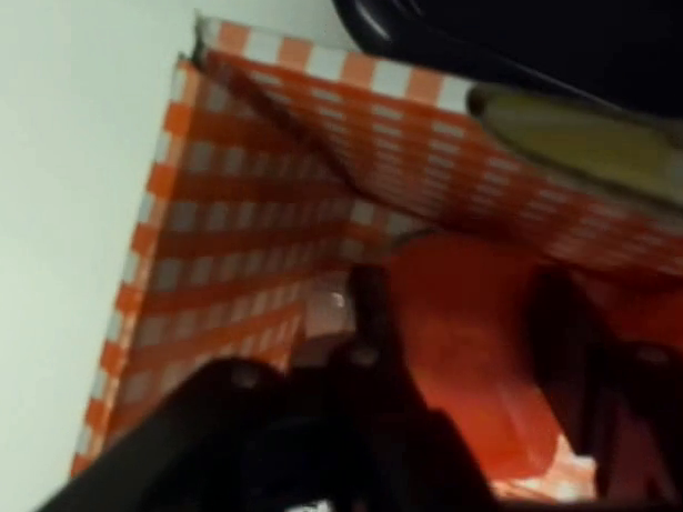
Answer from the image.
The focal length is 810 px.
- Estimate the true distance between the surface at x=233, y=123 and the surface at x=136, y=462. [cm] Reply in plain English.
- The distance is about 6.8 cm.
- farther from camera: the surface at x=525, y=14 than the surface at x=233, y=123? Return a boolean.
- true
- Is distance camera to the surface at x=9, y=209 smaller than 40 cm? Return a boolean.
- true
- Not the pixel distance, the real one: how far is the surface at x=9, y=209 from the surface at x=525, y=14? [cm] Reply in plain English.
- I'd say 16.0 cm.
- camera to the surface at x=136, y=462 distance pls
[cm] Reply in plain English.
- Around 10.1 cm.
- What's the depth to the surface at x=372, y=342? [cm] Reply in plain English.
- Estimated at 13.2 cm.
